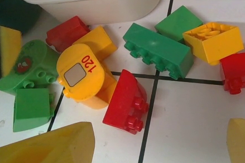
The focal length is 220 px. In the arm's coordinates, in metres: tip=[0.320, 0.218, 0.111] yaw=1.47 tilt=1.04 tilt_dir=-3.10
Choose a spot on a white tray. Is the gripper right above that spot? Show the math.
White tray: at (115, 4)
Going straight down, the gripper lands at: (189, 158)
Offset right in the picture ≈ -0.053 m
Offset up in the picture ≈ 0.133 m
Picture right, in the arm's axes = (cos(yaw), sin(yaw)) = (cos(1.47), sin(1.47)) = (0.101, 0.995)
Picture up, in the arm's axes = (-sin(yaw), cos(yaw)) = (-0.995, 0.101)
Move = offset right × picture right + offset up × picture up = -0.053 × (0.101, 0.995) + 0.133 × (-0.995, 0.101) = (-0.138, -0.039) m
Goal = tip + move = (0.320, 0.218) + (-0.138, -0.039) = (0.182, 0.179) m
Length of the move = √((-0.138)² + (-0.039)²) = 0.143 m
Lined up (within 0.02 m)? 0.143 ≥ 0.02, so no
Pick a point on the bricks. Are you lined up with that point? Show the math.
Bricks: at (157, 49)
Going straight down, the gripper lands at: (189, 158)
Offset right in the picture ≈ -0.016 m
Offset up in the picture ≈ 0.085 m
Picture right, in the arm's axes = (cos(yaw), sin(yaw)) = (cos(1.47), sin(1.47)) = (0.101, 0.995)
Picture up, in the arm's axes = (-sin(yaw), cos(yaw)) = (-0.995, 0.101)
Move = offset right × picture right + offset up × picture up = -0.016 × (0.101, 0.995) + 0.085 × (-0.995, 0.101) = (-0.086, -0.007) m
Goal = tip + move = (0.320, 0.218) + (-0.086, -0.007) = (0.234, 0.211) m
Length of the move = √((-0.086)² + (-0.007)²) = 0.086 m
Lined up (within 0.02 m)? 0.086 ≥ 0.02, so no
